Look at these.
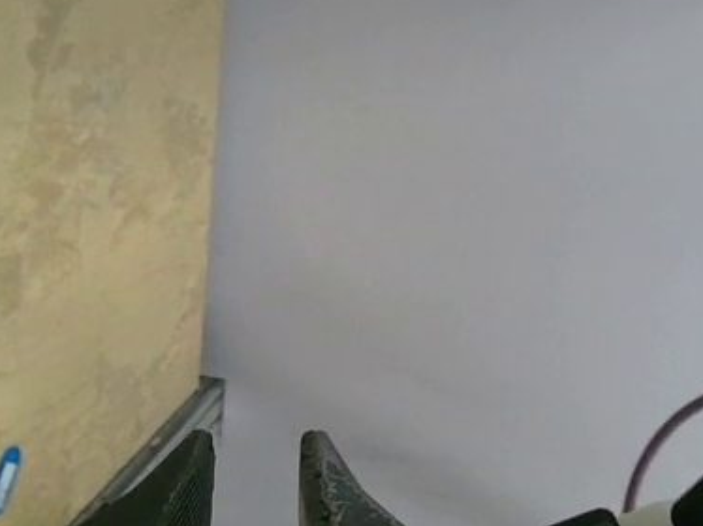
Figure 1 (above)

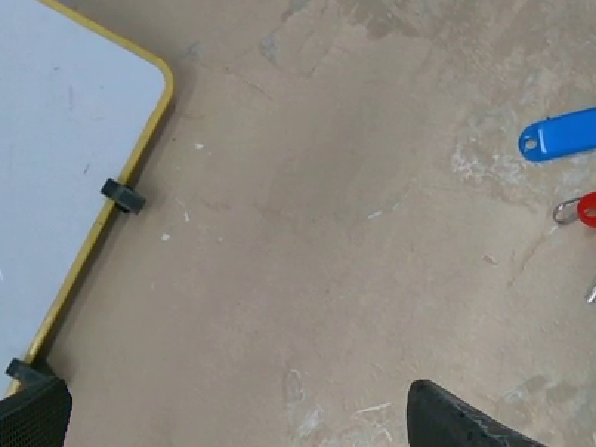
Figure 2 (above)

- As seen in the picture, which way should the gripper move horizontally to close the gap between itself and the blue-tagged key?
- right
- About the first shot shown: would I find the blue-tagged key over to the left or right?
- left
